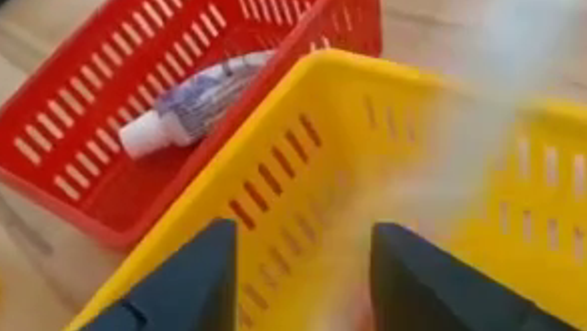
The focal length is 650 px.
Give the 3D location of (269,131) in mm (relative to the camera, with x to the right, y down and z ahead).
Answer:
(-8, -10, 197)

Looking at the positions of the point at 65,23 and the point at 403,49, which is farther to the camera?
the point at 65,23

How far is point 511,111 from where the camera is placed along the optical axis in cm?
16.8

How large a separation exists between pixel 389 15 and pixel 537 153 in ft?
0.468

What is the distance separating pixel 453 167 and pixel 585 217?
0.125 ft

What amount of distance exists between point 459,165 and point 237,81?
4.38 inches

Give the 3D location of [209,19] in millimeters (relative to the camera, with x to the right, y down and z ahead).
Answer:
(-42, -72, 316)

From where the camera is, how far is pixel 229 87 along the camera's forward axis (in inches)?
10.66

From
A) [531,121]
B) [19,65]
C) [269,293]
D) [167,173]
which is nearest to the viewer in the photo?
[531,121]

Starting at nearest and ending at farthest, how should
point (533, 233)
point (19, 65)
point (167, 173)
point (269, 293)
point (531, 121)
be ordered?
point (531, 121) → point (533, 233) → point (269, 293) → point (167, 173) → point (19, 65)

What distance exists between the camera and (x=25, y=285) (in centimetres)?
27.2

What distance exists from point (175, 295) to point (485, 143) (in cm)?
12.6

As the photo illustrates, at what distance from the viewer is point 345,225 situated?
0.737 feet

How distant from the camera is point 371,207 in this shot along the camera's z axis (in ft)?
0.739

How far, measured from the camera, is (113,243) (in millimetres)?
188

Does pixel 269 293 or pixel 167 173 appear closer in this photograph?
pixel 269 293

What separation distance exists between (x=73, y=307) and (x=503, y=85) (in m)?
0.186

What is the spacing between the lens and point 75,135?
0.906 feet

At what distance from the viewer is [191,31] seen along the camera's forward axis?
0.311 metres

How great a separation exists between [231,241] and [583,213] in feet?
0.373

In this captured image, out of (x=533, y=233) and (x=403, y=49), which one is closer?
(x=533, y=233)

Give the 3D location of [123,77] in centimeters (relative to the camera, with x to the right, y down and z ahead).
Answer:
(-7.7, -4.0, 28.8)

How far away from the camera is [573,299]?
0.185 m
